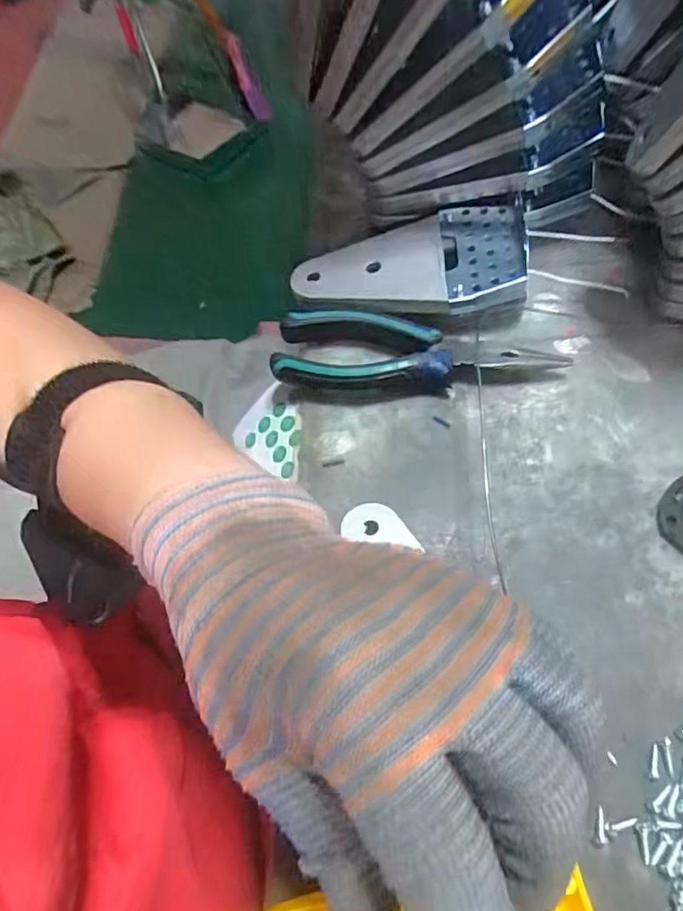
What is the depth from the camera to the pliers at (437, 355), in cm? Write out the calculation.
Edges: (268, 359), (570, 357)
True size across the line of sight ≈ 16.8 cm
Size in the image = √((570 - 268)² + (359 - 357)²) = 302 px
Focal length ≈ 550 px
Depth = focal length · true size / size in the image = 550 · 16.8 / 302 = 30.6 cm
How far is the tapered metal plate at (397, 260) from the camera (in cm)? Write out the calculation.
Edges: (293, 272), (529, 258)
True size across the line of sight ≈ 14.1 cm
Size in the image = √((529 - 293)² + (272 - 258)²) = 236 px
Depth = focal length · true size / size in the image = 550 · 14.1 / 236 = 32.9 cm
